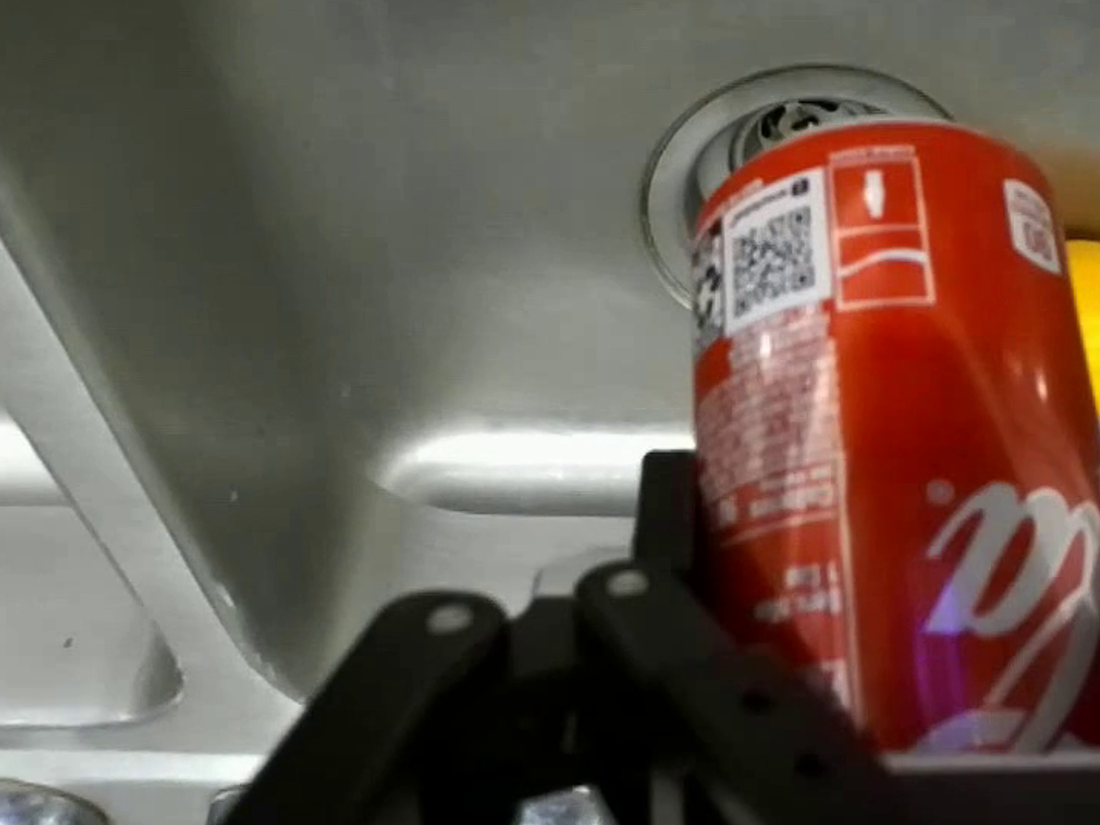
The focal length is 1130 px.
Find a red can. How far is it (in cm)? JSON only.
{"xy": [916, 336], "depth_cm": 13.7}
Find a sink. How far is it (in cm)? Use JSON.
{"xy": [456, 183], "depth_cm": 36.7}
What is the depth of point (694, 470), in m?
0.152
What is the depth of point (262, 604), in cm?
36.4
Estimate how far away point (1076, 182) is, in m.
0.357
